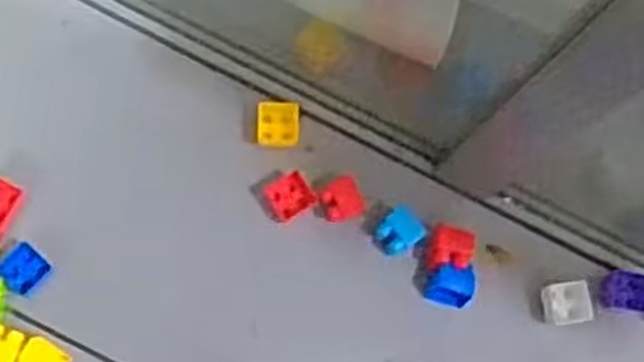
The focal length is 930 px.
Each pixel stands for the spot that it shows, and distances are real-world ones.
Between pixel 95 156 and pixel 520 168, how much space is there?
218 millimetres

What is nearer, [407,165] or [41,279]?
[41,279]

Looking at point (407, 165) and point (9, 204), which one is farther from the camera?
point (407, 165)

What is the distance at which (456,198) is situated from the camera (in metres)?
0.489

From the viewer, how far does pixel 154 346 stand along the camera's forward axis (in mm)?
449

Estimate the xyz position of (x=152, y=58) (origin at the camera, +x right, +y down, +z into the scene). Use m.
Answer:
(-0.088, -0.064, 0.478)

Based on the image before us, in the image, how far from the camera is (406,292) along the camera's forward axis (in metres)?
0.470

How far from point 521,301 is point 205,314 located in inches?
6.41

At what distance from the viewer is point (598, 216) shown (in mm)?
498

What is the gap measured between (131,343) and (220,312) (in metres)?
0.046

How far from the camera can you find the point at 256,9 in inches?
19.16

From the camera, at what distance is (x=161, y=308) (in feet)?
1.490

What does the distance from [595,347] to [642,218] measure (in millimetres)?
74

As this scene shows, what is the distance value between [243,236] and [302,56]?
10.0cm

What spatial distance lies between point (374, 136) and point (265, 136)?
0.059 m

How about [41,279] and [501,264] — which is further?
[501,264]

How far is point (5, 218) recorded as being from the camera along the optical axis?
17.34 inches

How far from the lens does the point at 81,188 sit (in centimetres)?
45.6

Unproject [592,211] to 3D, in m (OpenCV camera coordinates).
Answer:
(0.143, 0.016, 0.497)

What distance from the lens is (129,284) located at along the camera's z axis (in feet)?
1.484

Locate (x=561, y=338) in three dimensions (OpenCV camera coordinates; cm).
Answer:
(12.2, 8.1, 47.7)
